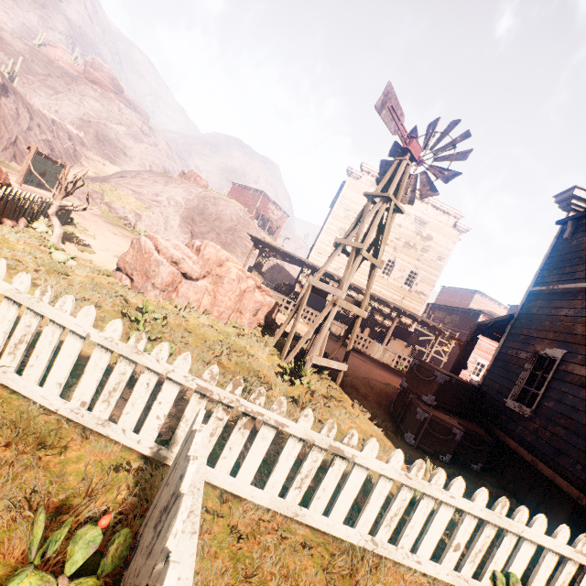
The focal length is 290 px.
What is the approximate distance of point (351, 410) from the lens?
22.8 ft

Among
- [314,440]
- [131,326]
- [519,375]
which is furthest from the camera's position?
[519,375]

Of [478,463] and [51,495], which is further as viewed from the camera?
[478,463]

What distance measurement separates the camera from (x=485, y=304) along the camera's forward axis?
4556 centimetres

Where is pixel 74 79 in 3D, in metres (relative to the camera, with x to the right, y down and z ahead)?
(-41.83, -40.95, 56.12)

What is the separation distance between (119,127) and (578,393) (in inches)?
2972

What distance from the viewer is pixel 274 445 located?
3.60 metres

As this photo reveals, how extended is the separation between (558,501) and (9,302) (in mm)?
8640

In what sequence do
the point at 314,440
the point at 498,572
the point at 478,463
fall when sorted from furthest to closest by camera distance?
1. the point at 478,463
2. the point at 498,572
3. the point at 314,440

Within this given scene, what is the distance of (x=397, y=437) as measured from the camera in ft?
22.0

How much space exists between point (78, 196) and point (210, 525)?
3093cm

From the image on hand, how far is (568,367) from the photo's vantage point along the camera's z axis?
624 centimetres

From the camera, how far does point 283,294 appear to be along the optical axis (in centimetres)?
2245

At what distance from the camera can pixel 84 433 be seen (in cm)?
271

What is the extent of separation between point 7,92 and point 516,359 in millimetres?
49298

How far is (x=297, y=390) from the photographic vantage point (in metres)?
6.90

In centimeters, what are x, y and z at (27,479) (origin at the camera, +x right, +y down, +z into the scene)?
(-188, 132, 208)

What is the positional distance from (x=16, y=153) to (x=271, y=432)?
41117mm

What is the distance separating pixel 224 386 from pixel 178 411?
1.68 meters

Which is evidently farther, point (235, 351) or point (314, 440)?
point (235, 351)

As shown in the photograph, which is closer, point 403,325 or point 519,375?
point 519,375

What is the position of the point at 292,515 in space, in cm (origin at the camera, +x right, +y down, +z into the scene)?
(0, 208, 275)

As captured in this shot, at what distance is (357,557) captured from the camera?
8.82 feet
